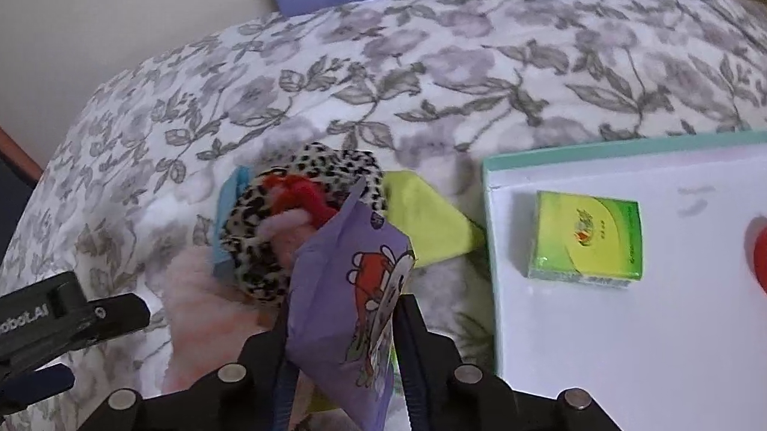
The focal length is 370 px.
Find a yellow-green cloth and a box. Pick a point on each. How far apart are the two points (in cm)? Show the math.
Yellow-green cloth: at (440, 232), depth ≈ 19.7 cm
Box: at (586, 240), depth ≈ 15.8 cm
Gap across the image ≈ 7.1 cm
Depth gap = 19.7 − 15.8 = 3.9 cm
Straight-line distance = √(gap across the image² + depth gap²) = √(7.1² + 3.9²) = 8.1 cm
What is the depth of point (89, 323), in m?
0.100
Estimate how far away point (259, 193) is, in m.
0.150
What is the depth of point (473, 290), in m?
0.194
